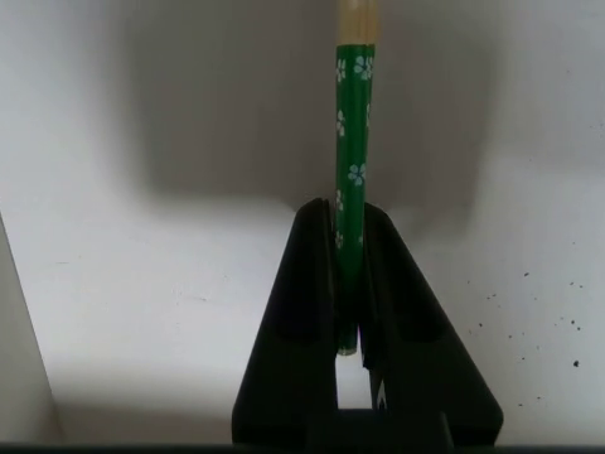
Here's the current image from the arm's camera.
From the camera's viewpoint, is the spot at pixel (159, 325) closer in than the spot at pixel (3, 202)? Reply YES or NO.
NO
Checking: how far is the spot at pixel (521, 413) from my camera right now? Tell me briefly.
17.2 cm from the camera.
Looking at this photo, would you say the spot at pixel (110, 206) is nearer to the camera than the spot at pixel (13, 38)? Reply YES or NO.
NO
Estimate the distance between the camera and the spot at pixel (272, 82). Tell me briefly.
About 12.0 cm.
